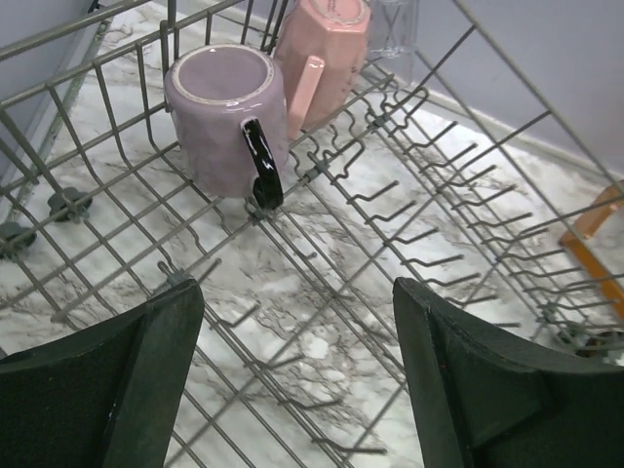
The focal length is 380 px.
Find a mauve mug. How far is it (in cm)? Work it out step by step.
Location: (224, 88)
Opposite edges: (221, 45), (231, 196)
Size in pixels = √((231 - 221)² + (196 - 45)²) = 151 px
Actual size ≈ 11.1 cm
Depth = focal length · actual size / size in pixels = 380 · 11.1 / 151 = 27.9 cm
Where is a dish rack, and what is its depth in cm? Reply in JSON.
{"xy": [400, 190], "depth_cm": 47.6}
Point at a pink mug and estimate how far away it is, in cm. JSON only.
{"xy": [322, 43], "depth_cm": 30.4}
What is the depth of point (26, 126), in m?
0.348
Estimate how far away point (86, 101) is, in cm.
37.8
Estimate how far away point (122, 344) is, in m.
0.088
